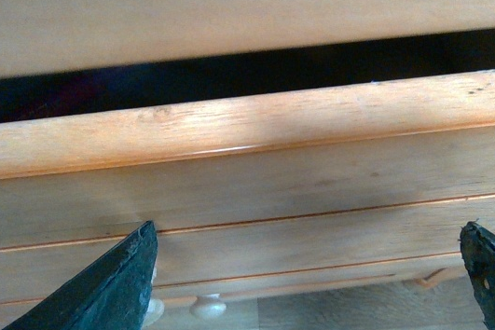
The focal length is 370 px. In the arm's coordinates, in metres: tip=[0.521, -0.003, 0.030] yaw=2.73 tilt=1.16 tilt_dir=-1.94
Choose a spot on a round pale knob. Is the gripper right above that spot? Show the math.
Round pale knob: pixel (209, 308)
Going straight down, the gripper lands at: (300, 230)
Error right in the picture ≈ -0.067 m
Error up in the picture ≈ 0.020 m, after correcting for the viewing angle (in raw pixels, the point is below the landing spot)
Picture right, in the arm's axes = (cos(yaw), sin(yaw)) = (cos(2.73), sin(2.73)) = (-0.916, 0.400)
Picture up, in the arm's axes = (-sin(yaw), cos(yaw)) = (-0.400, -0.916)
Move = error right × picture right + error up × picture up = -0.067 × (-0.916, 0.400) + 0.020 × (-0.400, -0.916) = (0.053, -0.045) m
Target = tip + move = (0.521, -0.003) + (0.053, -0.045) = (0.574, -0.048) m
Length of the move = √(0.053² + (-0.045)²) = 0.070 m
Lined up (within 0.02 m)? 0.070 ≥ 0.02, so no
